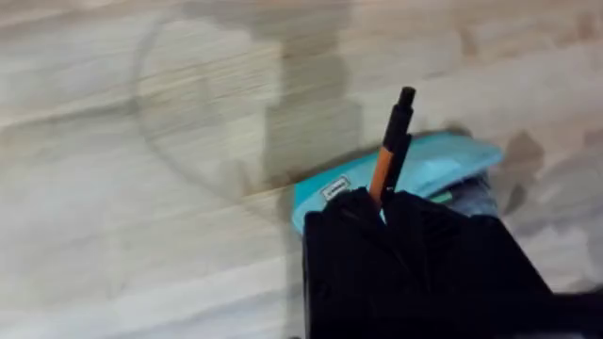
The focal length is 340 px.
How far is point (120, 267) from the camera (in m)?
0.419
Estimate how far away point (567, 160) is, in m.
0.457
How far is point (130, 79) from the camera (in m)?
0.363
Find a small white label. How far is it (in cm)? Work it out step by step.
Location: (342, 183)
Endpoints: (323, 196), (348, 180)
Apparent size = √((348 − 323)² + (196 − 180)²) = 30 px
Actual size ≈ 3.2 cm
Depth = focal length × actual size ÷ apparent size = 340 × 3.2 ÷ 30 = 36.3 cm
